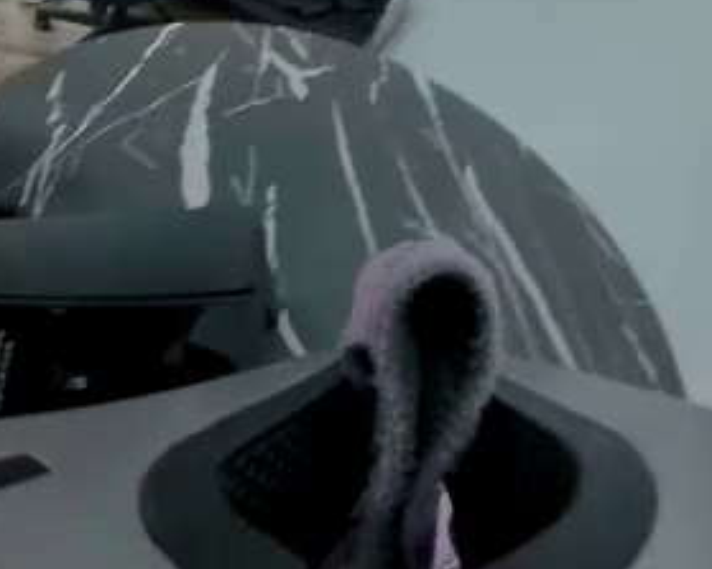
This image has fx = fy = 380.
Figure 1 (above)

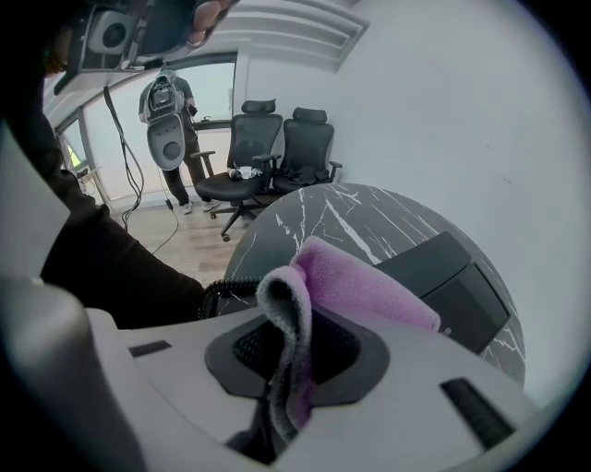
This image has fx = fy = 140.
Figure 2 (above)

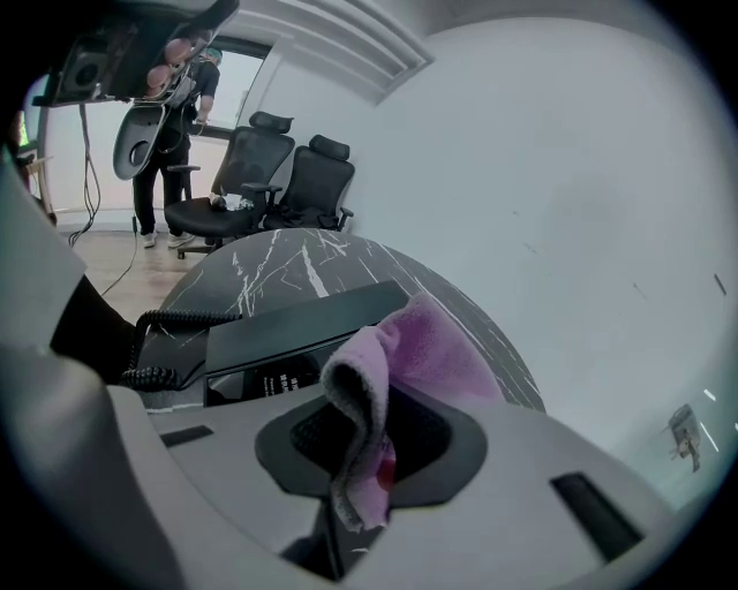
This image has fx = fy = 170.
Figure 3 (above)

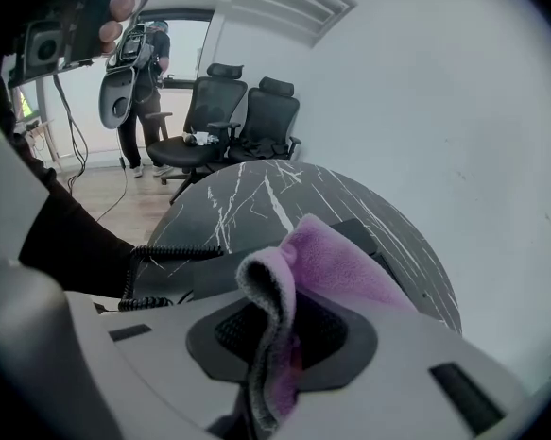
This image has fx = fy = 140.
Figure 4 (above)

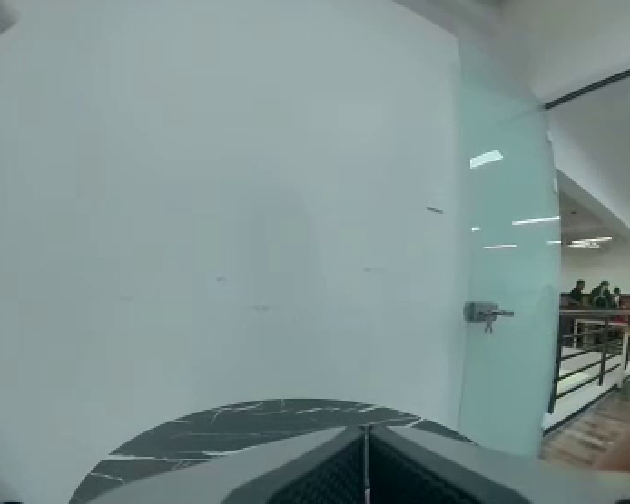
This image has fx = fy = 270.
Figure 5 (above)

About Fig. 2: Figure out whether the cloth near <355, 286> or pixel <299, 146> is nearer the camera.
The cloth near <355, 286>, by the look of it.

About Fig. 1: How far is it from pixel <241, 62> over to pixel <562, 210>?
Roughly 46.9cm.

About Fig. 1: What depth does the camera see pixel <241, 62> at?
Approximately 37.4cm.

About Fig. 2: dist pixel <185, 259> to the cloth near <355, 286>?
Estimated: 129.0cm.

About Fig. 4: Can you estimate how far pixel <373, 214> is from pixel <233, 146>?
About 115.8cm.

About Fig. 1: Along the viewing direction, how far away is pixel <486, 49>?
About 77.5cm from the camera.

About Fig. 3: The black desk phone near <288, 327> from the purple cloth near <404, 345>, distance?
Estimated: 9.4cm.

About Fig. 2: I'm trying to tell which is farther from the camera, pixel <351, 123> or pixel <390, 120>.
The farther one is pixel <351, 123>.

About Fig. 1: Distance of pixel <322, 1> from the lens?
Close to 100.0cm.

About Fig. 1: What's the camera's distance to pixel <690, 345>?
Around 43.8cm.

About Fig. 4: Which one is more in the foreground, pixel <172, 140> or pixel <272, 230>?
Pixel <272, 230>, by the look of it.

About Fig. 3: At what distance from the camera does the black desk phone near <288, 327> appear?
Depth: 13.5cm.

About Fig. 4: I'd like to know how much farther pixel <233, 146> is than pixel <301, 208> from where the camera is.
Pixel <233, 146> is farther by 81.0cm.

